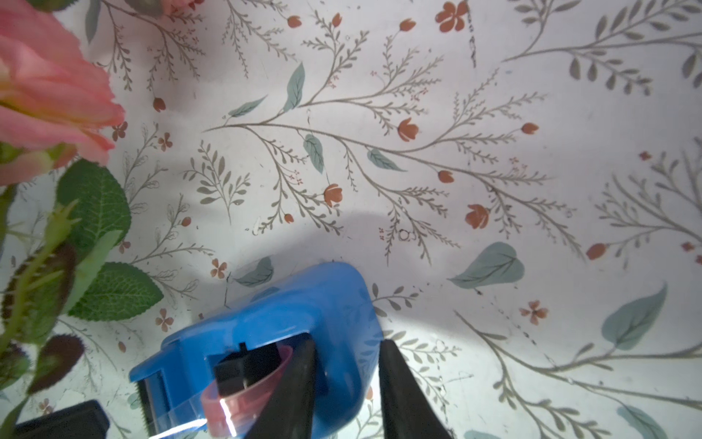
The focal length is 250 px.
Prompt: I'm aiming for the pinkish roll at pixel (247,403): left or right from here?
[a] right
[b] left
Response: [b] left

